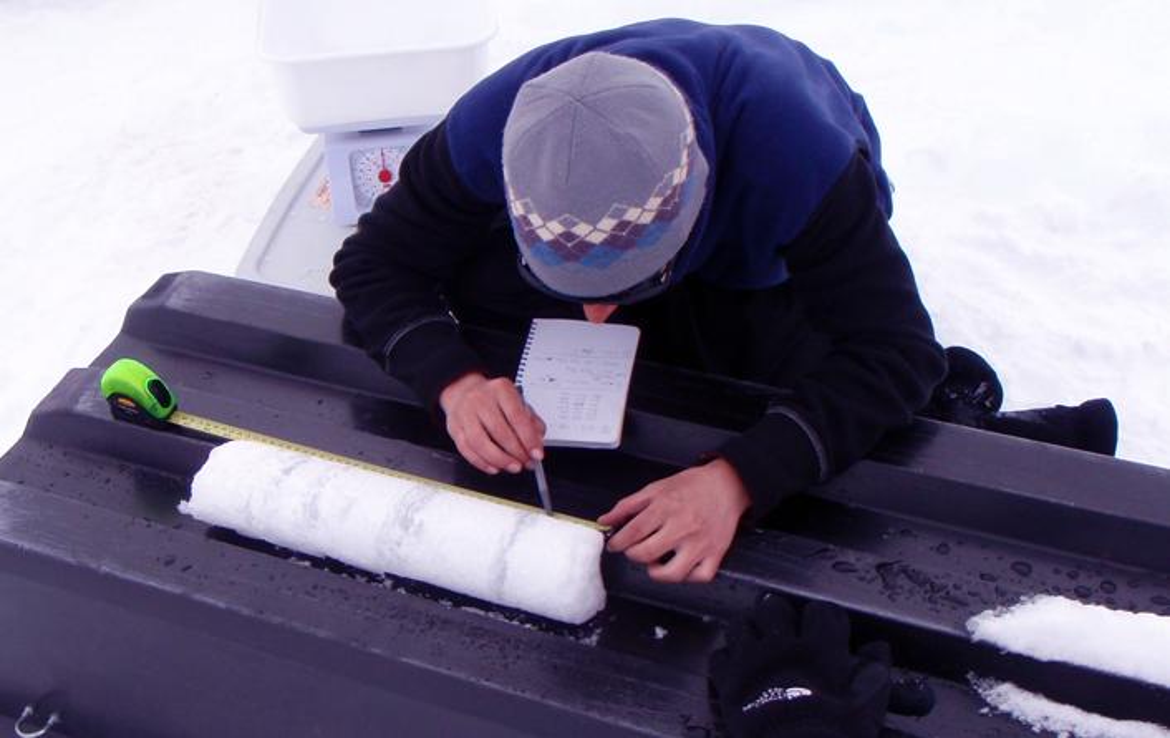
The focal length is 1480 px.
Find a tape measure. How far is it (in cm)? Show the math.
Location: (166, 413)
Endpoints: (101, 383), (604, 528)
Size in pixels = sqrt((604 - 101)^2 + (528 - 383)^2) = 523 px
Actual size ≈ 56.6 cm
Depth = focal length * actual size / size in pixels = 1480 * 56.6 / 523 = 160.2 cm
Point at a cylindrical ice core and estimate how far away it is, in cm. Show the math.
Location: (401, 528)
Endpoints: (196, 475), (600, 581)
Size in pixels = sqrt((600 - 196)^2 + (581 - 475)^2) = 418 px
Actual size ≈ 41.1 cm
Depth = focal length * actual size / size in pixels = 1480 * 41.1 / 418 = 145.5 cm
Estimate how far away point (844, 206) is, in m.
1.50
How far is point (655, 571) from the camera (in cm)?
142.8
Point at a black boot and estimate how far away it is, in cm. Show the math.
Location: (1061, 425)
Endpoints: (978, 422), (1116, 428)
Size in pixels = sqrt((1116 - 978)^2 + (428 - 422)^2) = 138 px
Actual size ≈ 16.5 cm
Depth = focal length * actual size / size in pixels = 1480 * 16.5 / 138 = 177.0 cm
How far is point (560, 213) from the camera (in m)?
1.33
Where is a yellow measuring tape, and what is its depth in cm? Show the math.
Location: (357, 463)
Endpoints: (171, 417), (605, 529)
Size in pixels = sqrt((605 - 171)^2 + (529 - 417)^2) = 448 px
Actual size ≈ 49.3 cm
Depth = focal length * actual size / size in pixels = 1480 * 49.3 / 448 = 162.9 cm
